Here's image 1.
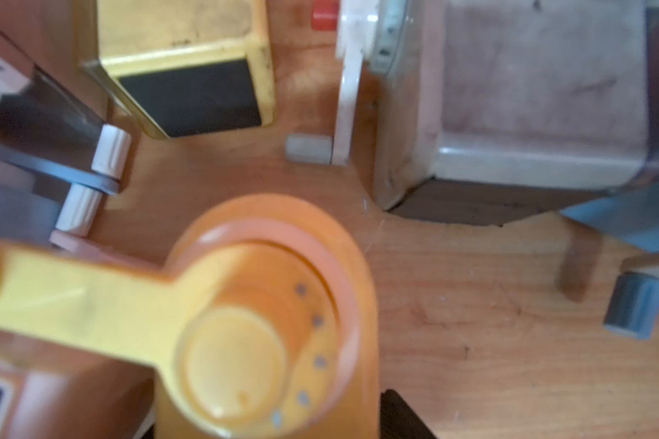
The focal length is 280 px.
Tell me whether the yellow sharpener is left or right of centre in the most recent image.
Left.
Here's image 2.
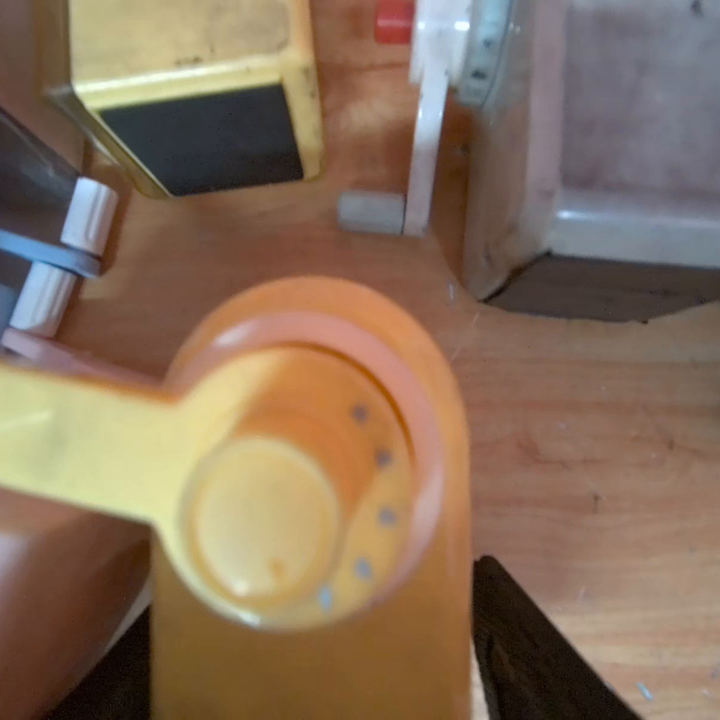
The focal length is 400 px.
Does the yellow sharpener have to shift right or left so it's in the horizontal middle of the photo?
Right.
